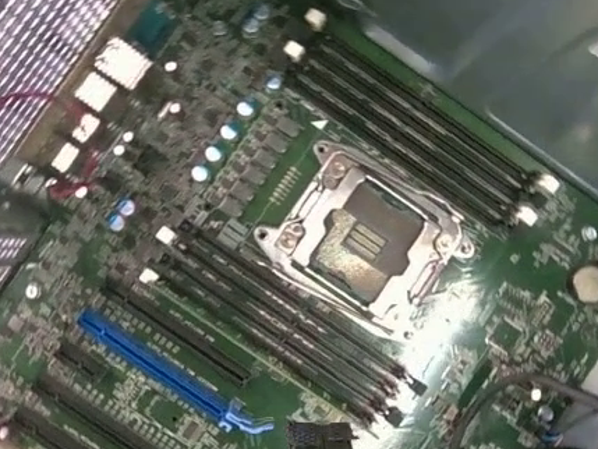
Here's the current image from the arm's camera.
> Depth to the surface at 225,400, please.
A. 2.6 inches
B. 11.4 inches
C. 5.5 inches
B
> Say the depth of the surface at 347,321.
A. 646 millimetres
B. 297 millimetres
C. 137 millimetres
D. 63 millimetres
B
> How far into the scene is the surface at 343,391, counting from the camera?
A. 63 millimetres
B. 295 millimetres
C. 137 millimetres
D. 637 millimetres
B
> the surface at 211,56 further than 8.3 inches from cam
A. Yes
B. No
A
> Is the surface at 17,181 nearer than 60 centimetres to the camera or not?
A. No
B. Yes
B
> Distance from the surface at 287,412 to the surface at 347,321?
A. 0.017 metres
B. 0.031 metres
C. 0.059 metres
C
